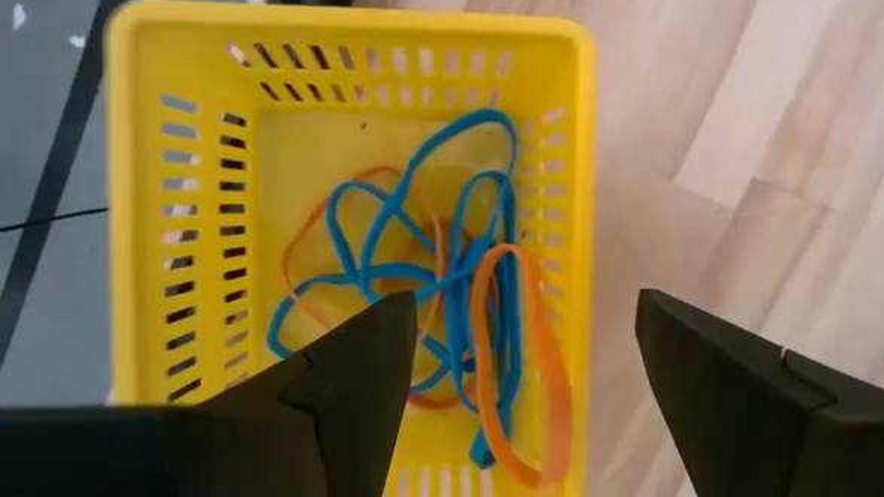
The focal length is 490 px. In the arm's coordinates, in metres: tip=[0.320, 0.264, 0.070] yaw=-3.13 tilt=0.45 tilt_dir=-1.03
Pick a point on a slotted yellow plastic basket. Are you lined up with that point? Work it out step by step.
Slotted yellow plastic basket: pixel (182, 195)
Where the gripper would land: (545, 302)
Offset right in the image ≈ -0.091 m
Offset up in the image ≈ 0.029 m
Image right, in the arm's axes = (cos(yaw), sin(yaw)) = (cos(-3.13), sin(-3.13)) = (-1.000, -0.012)
Image up, in the arm's axes = (-sin(yaw), cos(yaw)) = (0.012, -1.000)
Move = offset right × image right + offset up × image up = -0.091 × (-1.000, -0.012) + 0.029 × (0.012, -1.000) = (0.091, -0.028) m
New position = tip + move = (0.320, 0.264) + (0.091, -0.028) = (0.411, 0.236) m
Length of the move = √(0.091² + (-0.028)²) = 0.095 m
Lined up (within 0.02 m)? 0.095 ≥ 0.02, so no
